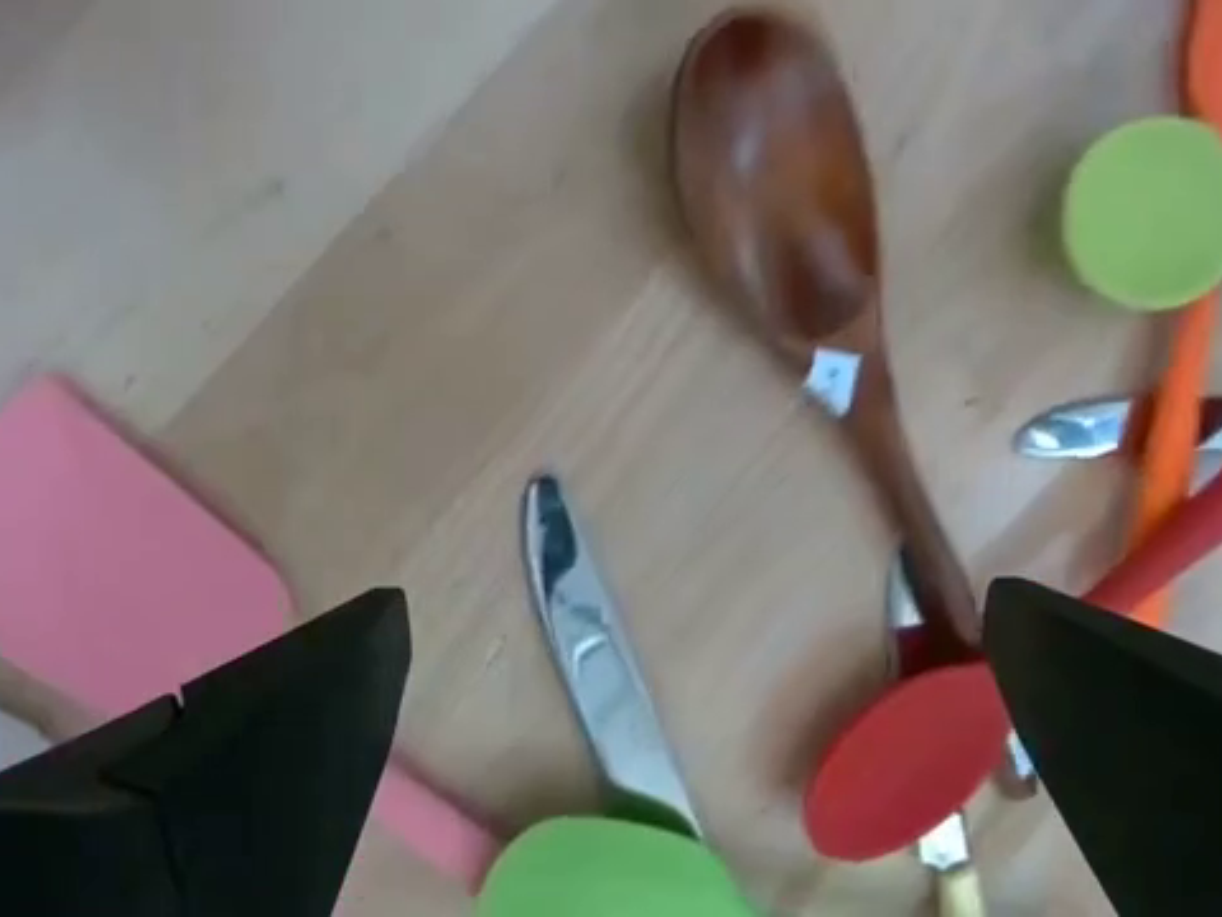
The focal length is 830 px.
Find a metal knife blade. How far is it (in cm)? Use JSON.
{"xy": [576, 610], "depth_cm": 17.4}
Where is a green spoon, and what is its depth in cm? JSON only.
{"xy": [1164, 215], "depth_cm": 19.7}
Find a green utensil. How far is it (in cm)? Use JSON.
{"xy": [589, 867], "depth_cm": 17.6}
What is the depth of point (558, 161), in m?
0.155
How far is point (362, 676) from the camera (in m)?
0.092
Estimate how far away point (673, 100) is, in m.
0.153
